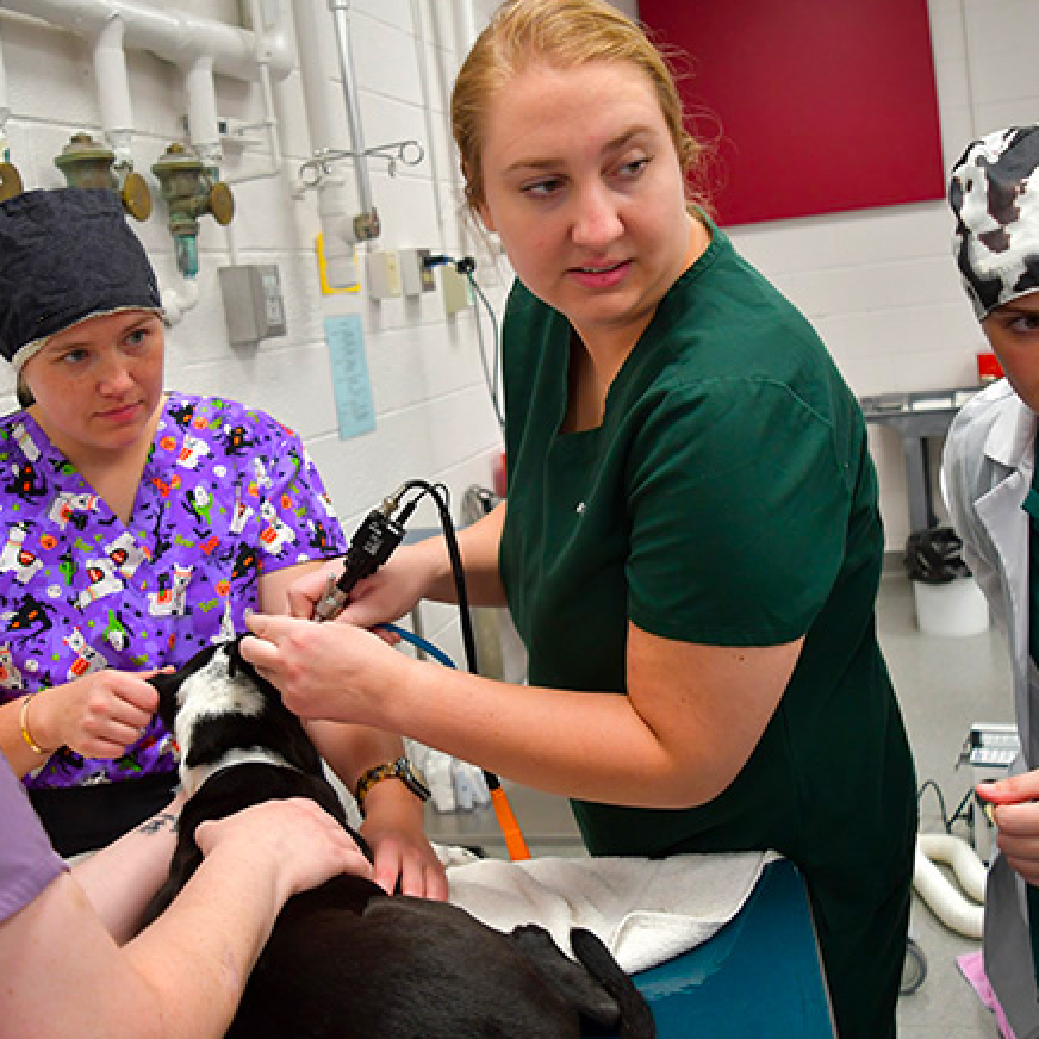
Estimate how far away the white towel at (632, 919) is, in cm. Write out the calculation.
Opposite edges: (446, 867), (774, 861)
Physical size ≈ 32.3 cm
Apparent size = √((774 - 446)² + (867 - 861)²) = 328 px
Focal length ≈ 1180 px
Depth = focal length · physical size / apparent size = 1180 · 32.3 / 328 = 116.2 cm
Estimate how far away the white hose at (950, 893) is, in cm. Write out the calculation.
Opposite edges: (951, 834), (951, 932)
Physical size ≈ 22.9 cm
Apparent size = 932 - 834 = 98 px
Depth = focal length · physical size / apparent size = 1180 · 22.9 / 98 = 275.7 cm
